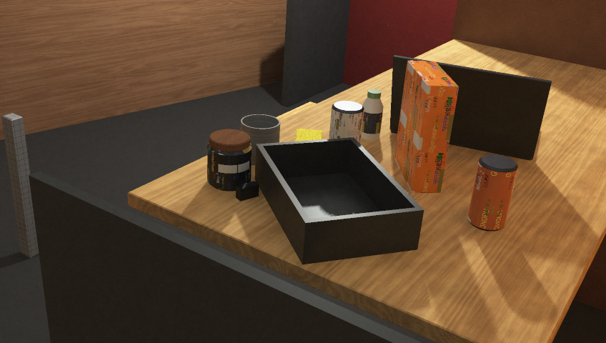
sensor-to-bottle at column 372, row 115 distance: 1.47 m
range the spot at pixel column 373, row 115 to the box at column 425, row 126: 0.27 m
the spot at pixel column 509, row 105 z-depth: 1.37 m
